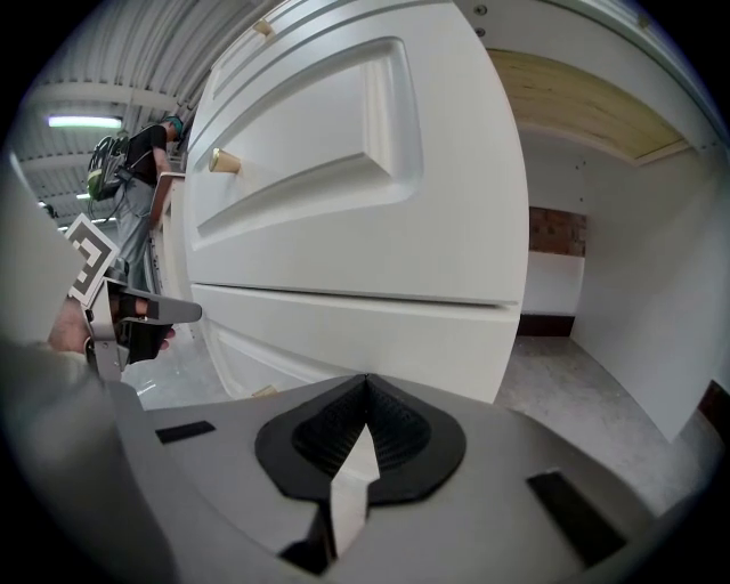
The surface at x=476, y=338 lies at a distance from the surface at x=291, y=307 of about 0.122 metres.
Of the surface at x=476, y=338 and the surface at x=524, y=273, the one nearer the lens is the surface at x=524, y=273.
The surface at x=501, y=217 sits 0.058 metres from the camera.
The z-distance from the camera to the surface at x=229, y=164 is 0.098 metres.
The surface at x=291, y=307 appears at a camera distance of 0.120 metres.
